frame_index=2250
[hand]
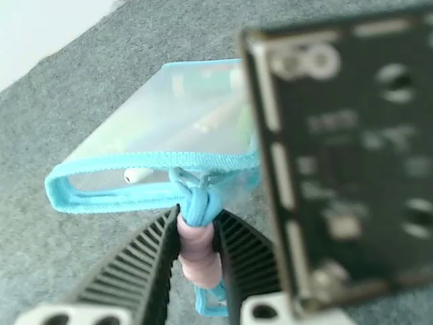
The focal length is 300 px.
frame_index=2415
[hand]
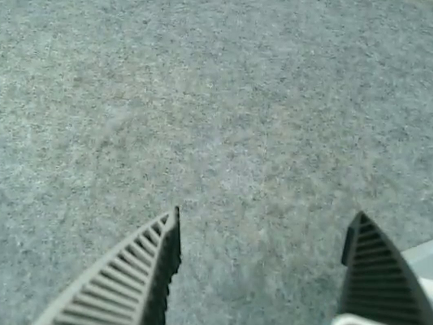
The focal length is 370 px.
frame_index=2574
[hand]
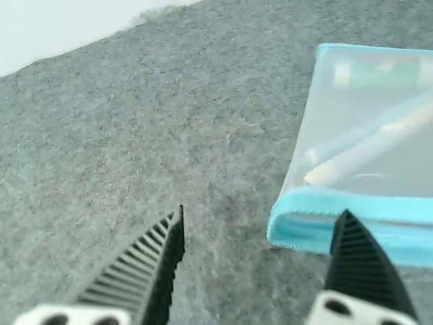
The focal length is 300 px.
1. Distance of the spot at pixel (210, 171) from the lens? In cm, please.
23.1 cm
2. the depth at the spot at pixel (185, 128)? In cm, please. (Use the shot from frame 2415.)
24.1 cm
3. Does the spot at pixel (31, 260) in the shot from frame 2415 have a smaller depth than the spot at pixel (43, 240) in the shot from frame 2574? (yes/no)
yes
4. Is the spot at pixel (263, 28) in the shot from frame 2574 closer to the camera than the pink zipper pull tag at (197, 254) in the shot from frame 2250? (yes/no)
no
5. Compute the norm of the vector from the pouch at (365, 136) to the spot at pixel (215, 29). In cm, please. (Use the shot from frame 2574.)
19.0 cm
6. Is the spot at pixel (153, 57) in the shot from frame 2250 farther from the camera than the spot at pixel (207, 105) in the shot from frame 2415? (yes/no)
yes
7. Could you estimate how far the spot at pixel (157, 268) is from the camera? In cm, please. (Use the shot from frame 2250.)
9.0 cm
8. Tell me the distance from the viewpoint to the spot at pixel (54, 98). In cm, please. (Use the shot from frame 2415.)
24.7 cm
